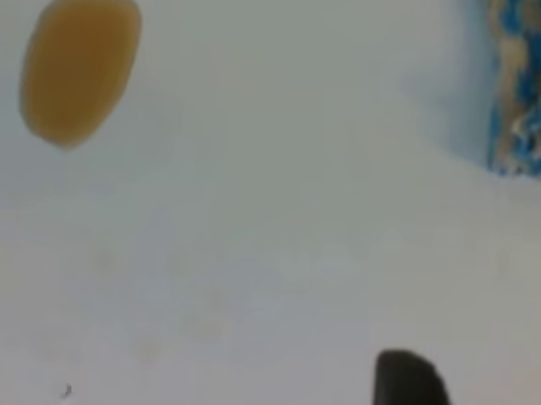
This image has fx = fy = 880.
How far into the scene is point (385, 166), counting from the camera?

31.2 cm.

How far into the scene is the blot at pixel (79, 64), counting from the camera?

34.7 cm.

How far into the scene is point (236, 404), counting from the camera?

32.0 cm.

